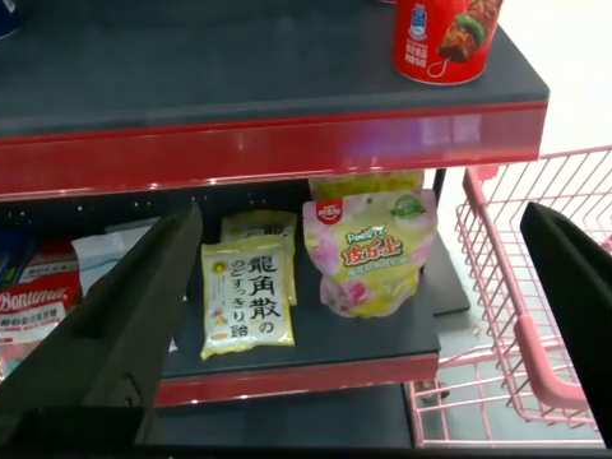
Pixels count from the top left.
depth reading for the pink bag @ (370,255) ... 22 inches
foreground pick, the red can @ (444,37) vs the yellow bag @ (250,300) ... the red can
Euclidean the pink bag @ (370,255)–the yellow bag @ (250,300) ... 8 inches
